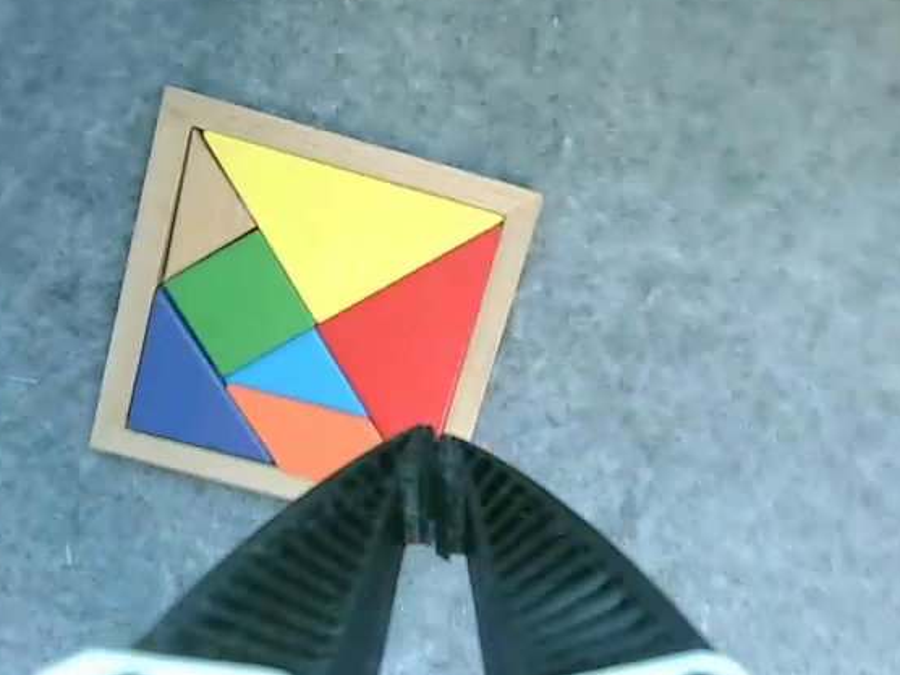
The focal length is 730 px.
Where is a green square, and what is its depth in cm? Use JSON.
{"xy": [238, 300], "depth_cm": 23.1}
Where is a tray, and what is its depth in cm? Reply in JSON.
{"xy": [502, 287], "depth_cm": 23.4}
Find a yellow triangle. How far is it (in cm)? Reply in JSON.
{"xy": [347, 222], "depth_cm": 22.8}
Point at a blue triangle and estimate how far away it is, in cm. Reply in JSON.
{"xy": [186, 392], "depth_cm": 23.6}
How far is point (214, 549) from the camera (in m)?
0.253
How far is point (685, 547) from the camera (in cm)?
25.9
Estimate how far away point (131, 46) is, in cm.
22.7
